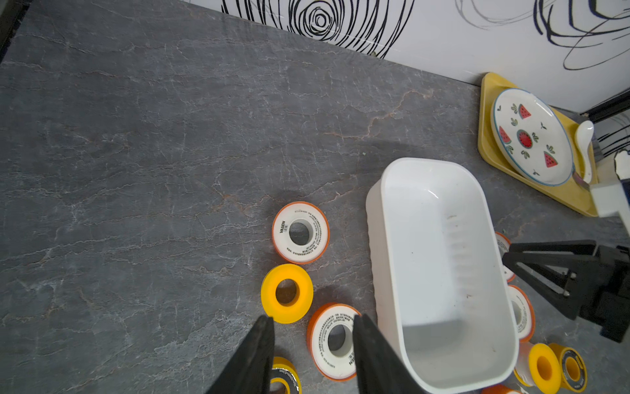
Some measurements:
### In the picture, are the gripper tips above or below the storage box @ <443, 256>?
below

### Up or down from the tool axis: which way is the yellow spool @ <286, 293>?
down

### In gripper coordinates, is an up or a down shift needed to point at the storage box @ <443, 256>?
down

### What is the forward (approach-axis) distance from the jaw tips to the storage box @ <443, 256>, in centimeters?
roughly 19.7 cm

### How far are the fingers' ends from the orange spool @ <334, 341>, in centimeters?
roughly 20.7 cm

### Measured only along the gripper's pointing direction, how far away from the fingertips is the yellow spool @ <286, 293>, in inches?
roughly 5.0 in

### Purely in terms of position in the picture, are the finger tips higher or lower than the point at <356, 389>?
higher

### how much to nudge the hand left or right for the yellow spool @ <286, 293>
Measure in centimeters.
left by 3.2 cm

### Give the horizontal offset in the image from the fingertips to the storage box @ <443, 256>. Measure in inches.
right by 7.7 in

